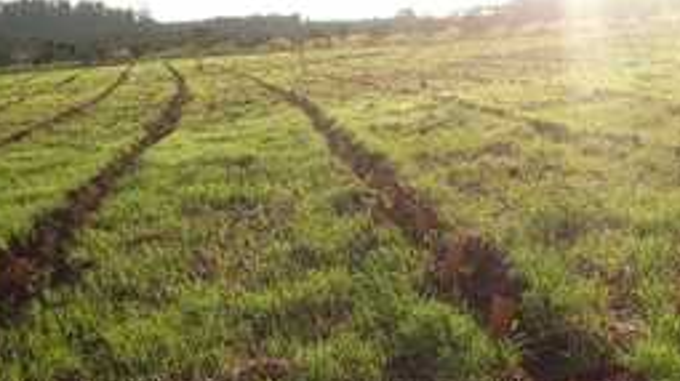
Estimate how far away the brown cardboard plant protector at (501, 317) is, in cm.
454.3
